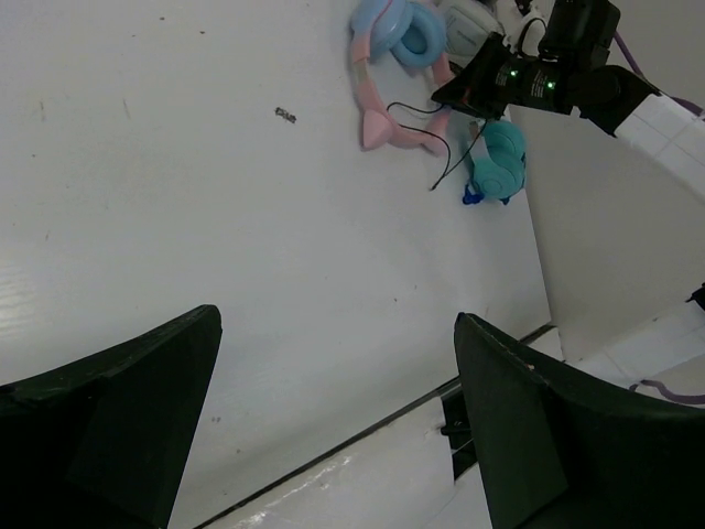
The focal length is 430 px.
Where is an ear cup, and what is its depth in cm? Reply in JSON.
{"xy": [498, 179], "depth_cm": 69.9}
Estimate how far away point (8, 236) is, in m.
0.320
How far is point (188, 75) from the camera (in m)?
0.431
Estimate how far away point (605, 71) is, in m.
0.456
